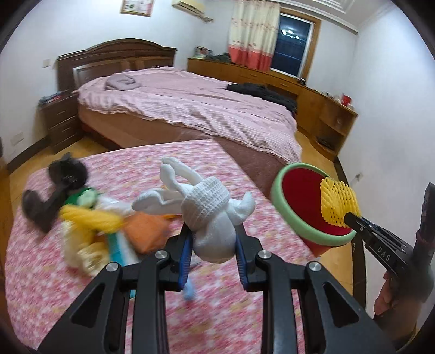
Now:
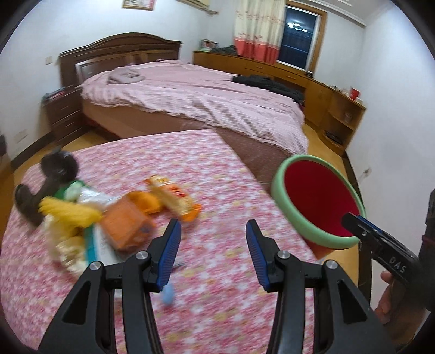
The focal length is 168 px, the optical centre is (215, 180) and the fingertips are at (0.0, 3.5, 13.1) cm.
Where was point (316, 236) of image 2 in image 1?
[313, 235]
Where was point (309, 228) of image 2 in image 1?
[306, 228]
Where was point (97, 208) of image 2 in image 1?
[118, 215]
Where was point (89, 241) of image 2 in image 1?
[114, 246]
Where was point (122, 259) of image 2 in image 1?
[140, 260]
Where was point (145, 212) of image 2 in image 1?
[164, 217]
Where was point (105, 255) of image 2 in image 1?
[129, 258]
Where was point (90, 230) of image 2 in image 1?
[113, 236]
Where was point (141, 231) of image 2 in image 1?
[162, 235]
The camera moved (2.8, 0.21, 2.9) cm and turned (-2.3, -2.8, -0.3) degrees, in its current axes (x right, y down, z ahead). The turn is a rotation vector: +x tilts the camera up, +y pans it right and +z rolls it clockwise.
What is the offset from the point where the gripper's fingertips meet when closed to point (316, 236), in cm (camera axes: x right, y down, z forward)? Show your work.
Same point in image 1: (313, 235)
Lens distortion: too large to triangulate
Depth: about 22.2 cm
Right of the camera: about 16.2 cm
Down from the camera: about 9.0 cm
From the fingertips = (right, down, depth) - fingertips = (16.2, 9.0, 22.2) - (0.0, 3.5, 13.1) = (16.2, 5.5, 9.1) cm
Is that point where the fingertips would close? no
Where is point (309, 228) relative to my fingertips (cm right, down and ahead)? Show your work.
Same point in image 1: (306, 228)
Lens distortion: too large to triangulate
Depth: about 23.0 cm
Right of the camera: about 15.0 cm
Down from the camera: about 7.7 cm
From the fingertips = (right, down, depth) - fingertips = (15.0, 7.7, 23.0) - (0.0, 3.5, 13.1) = (15.0, 4.2, 9.9) cm
Is that point where the fingertips would close? no
